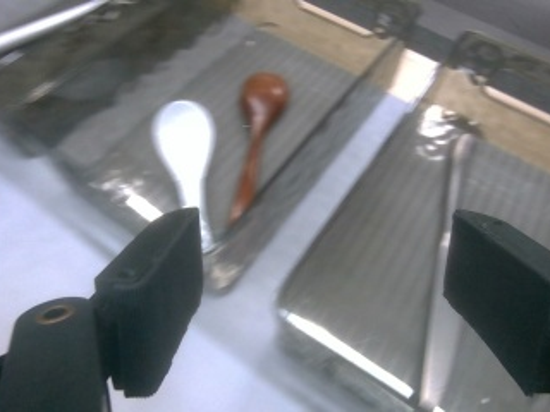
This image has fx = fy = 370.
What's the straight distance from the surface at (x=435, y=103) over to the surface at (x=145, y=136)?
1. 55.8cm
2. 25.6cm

2

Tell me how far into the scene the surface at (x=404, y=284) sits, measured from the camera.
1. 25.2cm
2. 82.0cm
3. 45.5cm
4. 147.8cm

1

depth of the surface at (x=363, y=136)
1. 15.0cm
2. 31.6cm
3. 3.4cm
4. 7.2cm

2

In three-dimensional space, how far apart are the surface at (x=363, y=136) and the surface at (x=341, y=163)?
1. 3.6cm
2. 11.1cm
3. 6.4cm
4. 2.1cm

1

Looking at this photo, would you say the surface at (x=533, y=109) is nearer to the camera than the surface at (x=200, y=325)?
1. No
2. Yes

1

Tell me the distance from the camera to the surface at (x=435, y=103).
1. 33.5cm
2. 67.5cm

1

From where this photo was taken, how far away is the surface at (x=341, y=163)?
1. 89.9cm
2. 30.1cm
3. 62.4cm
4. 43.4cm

2

